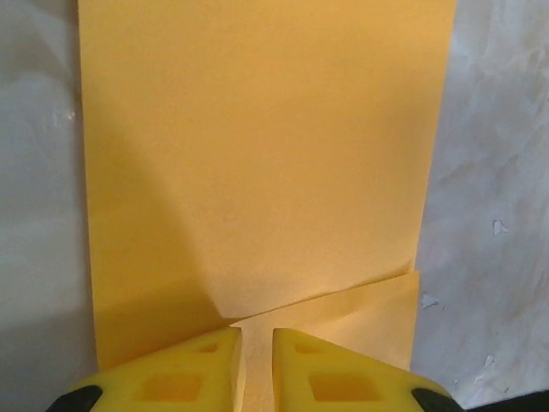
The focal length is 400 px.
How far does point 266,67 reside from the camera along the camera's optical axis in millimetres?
83

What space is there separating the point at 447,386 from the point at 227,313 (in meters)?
0.13

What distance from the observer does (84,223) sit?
66 millimetres

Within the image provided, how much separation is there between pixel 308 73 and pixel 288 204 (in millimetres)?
30

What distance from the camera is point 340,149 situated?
10.1 centimetres

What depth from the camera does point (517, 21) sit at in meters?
0.14

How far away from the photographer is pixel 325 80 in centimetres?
9.4

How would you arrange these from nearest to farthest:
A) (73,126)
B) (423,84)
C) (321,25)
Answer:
(73,126), (321,25), (423,84)

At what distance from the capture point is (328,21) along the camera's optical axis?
0.297 ft

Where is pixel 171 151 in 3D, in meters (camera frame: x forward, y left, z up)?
(0.073, 0.019, 0.010)

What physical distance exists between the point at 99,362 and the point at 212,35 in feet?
0.21

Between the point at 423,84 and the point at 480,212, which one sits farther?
the point at 480,212

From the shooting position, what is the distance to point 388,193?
0.385ft

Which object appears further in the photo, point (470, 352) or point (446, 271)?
point (470, 352)

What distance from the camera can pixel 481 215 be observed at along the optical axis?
0.16m

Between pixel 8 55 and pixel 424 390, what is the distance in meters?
0.08

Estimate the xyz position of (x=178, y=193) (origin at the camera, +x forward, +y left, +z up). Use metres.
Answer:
(0.076, 0.019, 0.002)

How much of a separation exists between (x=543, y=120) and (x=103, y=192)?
0.613ft

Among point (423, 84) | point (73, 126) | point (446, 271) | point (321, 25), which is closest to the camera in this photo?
point (73, 126)

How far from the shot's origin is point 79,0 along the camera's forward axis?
0.06 metres

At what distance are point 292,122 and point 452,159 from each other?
0.07 meters

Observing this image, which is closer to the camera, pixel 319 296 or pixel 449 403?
pixel 449 403

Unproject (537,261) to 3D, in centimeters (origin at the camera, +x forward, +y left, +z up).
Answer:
(21.2, -13.6, -2.9)
